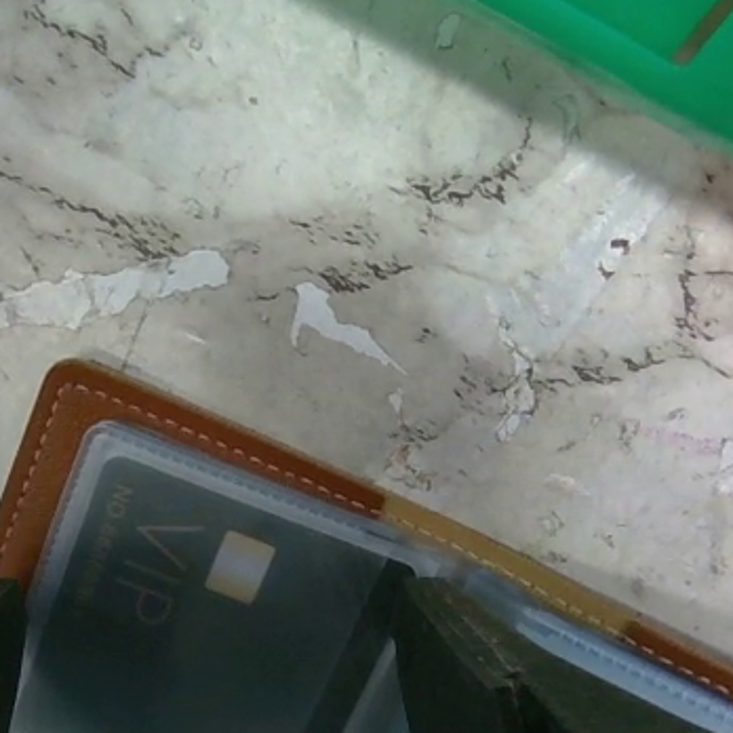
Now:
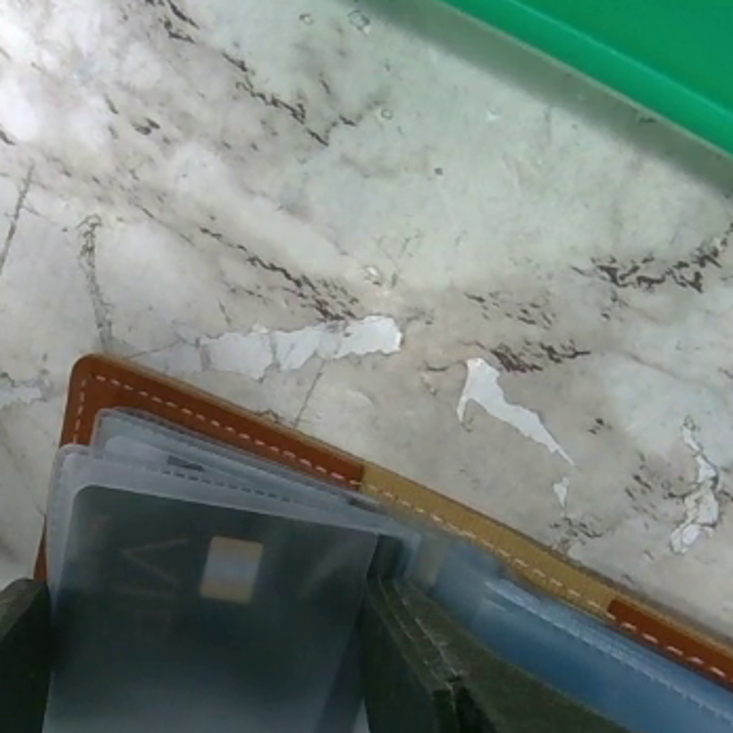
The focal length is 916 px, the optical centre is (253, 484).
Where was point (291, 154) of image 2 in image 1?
[95, 88]
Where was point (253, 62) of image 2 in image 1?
out of view
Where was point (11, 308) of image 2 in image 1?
out of view
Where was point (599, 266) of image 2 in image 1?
[413, 185]
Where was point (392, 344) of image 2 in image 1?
[220, 277]
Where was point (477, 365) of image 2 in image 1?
[306, 289]
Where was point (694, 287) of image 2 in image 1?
[497, 199]
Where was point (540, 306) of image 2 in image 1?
[363, 227]
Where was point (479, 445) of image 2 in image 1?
[314, 368]
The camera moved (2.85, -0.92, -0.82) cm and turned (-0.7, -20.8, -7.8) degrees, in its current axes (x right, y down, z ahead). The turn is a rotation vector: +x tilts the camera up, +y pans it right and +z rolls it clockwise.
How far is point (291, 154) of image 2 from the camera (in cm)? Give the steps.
Match in image 1: (95, 88)
Lens distortion: small
Corrected for the turn = (95, 88) rotated by (0.7, 20.8, 7.8) degrees = (488, 74)
Disparity in x = 488 - 291 = 197 px
Pixels from centre = 488 - 253 = 235 px
Depth = (focal length · move right - pixels from centre · move ahead) / disparity = (916 · 2.85 - 235 · (-0.82)) / 197 = (2610.6 - (-192.7)) / 197 = 2803.3 / 197 = 14.2 cm
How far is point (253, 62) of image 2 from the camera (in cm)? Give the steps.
Match in image 1: out of view, so can't triangulate
Depth ≈ 14.3 cm
